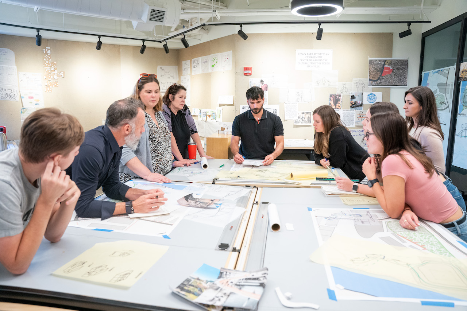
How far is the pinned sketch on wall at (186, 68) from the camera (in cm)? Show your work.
Endpoints: (185, 60), (186, 75)
Physical span ~ 29.7 cm
Apparent span = sqrt((186 - 185)**2 + (75 - 60)**2) = 15 px
Focal length ~ 290 px
Depth = focal length * physical span / apparent span = 290 * 29.7 / 15 = 574.2 cm
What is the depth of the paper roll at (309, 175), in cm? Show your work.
Endpoints: (290, 176), (328, 173)
Physical span ~ 30.3 cm
Apparent span = sqrt((328 - 290)**2 + (176 - 173)**2) = 38 px
Depth = focal length * physical span / apparent span = 290 * 30.3 / 38 = 231.2 cm
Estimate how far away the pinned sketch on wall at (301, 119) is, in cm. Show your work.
Endpoints: (294, 121), (312, 121)
Physical span ~ 30.3 cm
Apparent span = 312 - 294 = 18 px
Depth = focal length * physical span / apparent span = 290 * 30.3 / 18 = 488.2 cm
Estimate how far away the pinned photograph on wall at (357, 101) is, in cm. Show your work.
Endpoints: (356, 91), (356, 110)
Physical span ~ 30.1 cm
Apparent span = 110 - 91 = 19 px
Depth = focal length * physical span / apparent span = 290 * 30.1 / 19 = 459.4 cm
